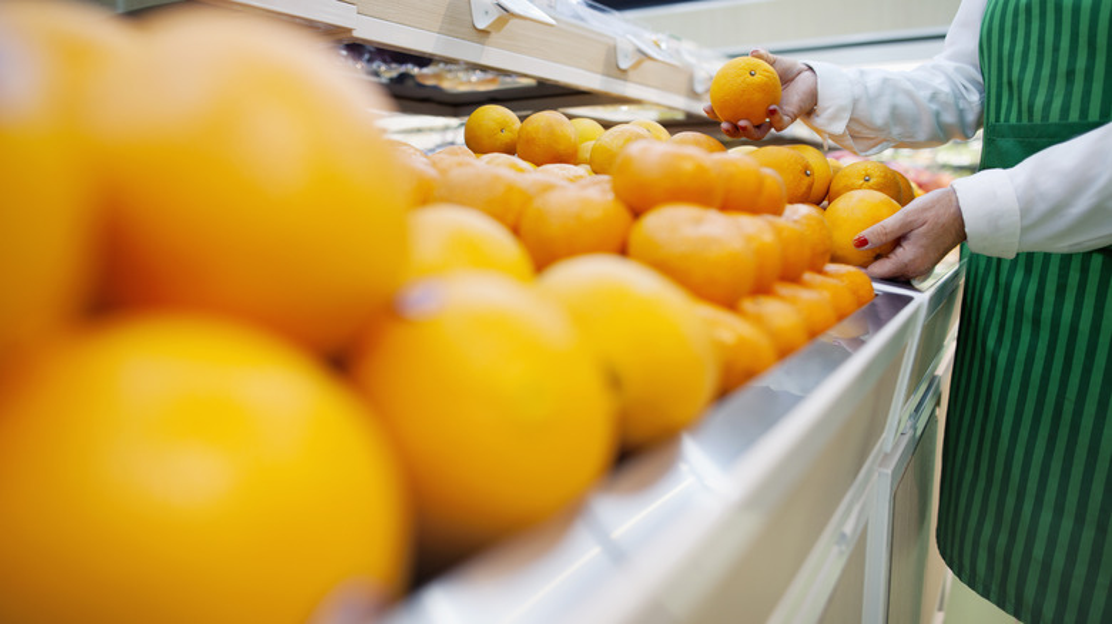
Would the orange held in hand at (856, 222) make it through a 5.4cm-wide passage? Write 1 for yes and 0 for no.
0
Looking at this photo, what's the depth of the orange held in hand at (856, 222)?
About 75.8cm from the camera.
